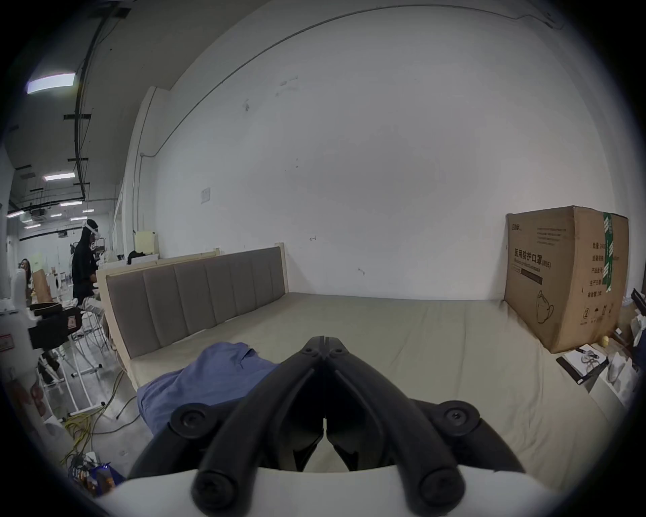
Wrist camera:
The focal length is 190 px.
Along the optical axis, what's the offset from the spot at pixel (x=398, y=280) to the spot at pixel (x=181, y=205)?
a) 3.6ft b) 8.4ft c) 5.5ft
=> a
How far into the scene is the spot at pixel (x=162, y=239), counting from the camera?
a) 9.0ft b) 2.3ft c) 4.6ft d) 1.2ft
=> a
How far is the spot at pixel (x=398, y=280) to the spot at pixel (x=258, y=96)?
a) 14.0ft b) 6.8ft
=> b
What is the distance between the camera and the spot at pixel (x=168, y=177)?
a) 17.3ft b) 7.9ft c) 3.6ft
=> b
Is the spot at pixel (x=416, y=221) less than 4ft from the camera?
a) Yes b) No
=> a
